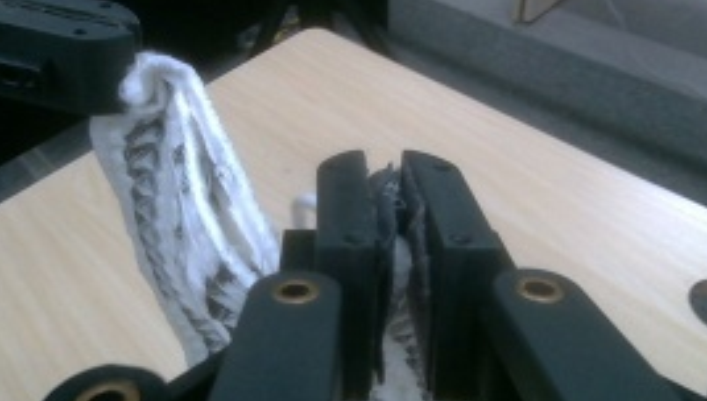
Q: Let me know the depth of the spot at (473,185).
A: 529 millimeters
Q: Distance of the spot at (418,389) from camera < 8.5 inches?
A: yes
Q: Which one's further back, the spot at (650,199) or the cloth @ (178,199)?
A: the spot at (650,199)
